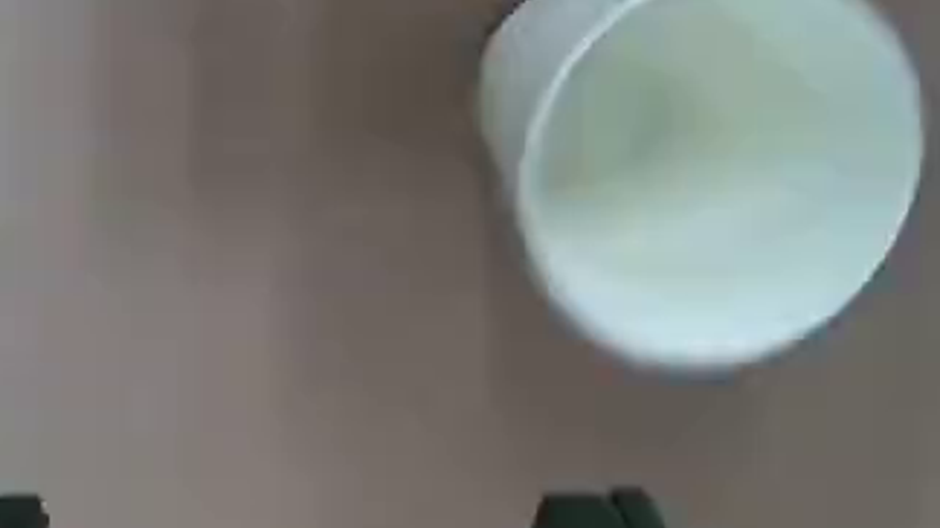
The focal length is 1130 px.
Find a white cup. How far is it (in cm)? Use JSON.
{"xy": [700, 126], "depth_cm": 27.6}
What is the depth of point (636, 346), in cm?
21.0
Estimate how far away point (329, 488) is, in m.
0.30
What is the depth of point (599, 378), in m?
0.30
